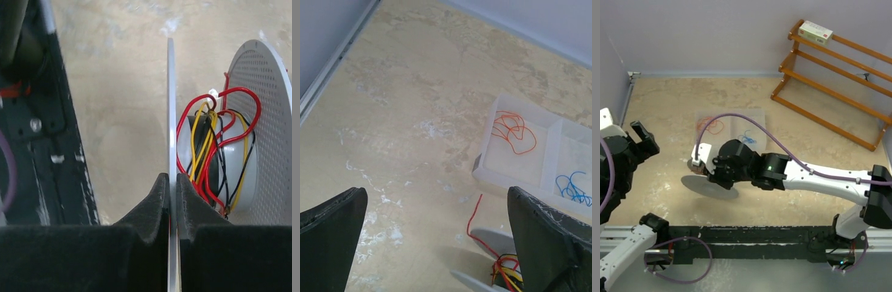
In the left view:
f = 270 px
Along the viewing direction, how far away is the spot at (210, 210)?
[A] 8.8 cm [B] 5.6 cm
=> A
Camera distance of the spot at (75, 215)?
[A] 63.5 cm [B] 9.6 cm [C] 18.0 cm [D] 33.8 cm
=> D
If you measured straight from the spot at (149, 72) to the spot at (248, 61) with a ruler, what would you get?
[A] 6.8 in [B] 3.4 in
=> A
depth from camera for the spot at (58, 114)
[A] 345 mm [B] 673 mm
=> A
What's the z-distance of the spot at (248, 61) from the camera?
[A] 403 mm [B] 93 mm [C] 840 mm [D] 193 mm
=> D
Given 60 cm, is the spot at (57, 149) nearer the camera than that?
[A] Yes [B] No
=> A
